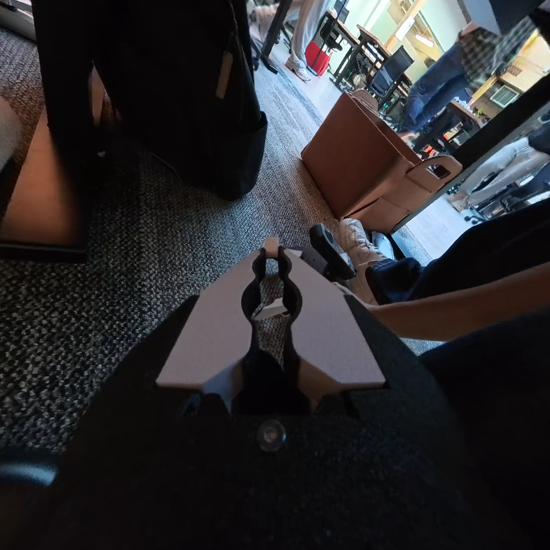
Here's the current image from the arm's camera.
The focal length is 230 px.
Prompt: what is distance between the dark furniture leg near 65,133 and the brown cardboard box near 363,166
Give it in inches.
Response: 28.2 inches.

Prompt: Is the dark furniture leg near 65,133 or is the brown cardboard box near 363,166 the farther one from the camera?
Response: The brown cardboard box.

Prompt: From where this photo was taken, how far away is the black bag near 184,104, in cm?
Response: 35.6 centimeters.

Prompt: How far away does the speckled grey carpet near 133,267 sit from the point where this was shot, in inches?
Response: 13.2 inches.

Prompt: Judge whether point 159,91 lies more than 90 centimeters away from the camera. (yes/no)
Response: No.

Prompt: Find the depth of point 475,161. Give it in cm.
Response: 74.9 centimeters.

